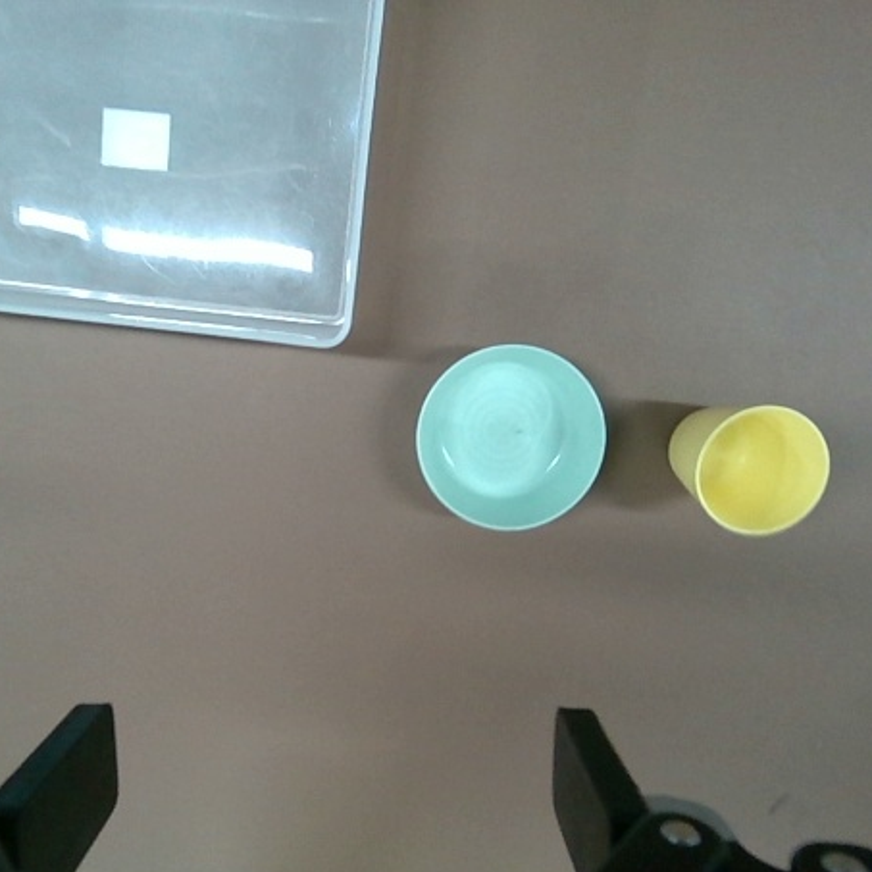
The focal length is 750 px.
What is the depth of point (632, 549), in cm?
53.1
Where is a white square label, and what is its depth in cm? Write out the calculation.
Position in the image: (133, 135)
Edges: (103, 138), (169, 141)
Size in pixels = √((169 − 103)² + (141 − 138)²) = 66 px
True size ≈ 4.4 cm
Depth = focal length × true size / size in pixels = 750 × 4.4 / 66 = 50.0 cm
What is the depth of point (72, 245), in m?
0.506
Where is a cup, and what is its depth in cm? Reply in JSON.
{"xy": [753, 462], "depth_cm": 49.5}
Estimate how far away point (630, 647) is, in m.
0.545
